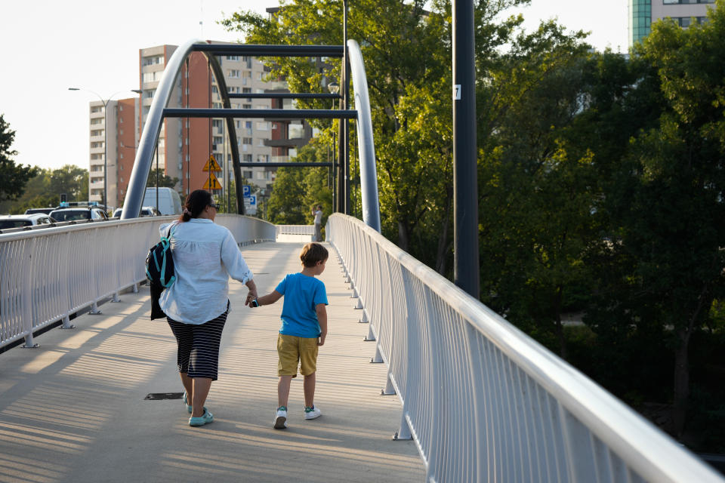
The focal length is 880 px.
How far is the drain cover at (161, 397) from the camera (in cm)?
650.0
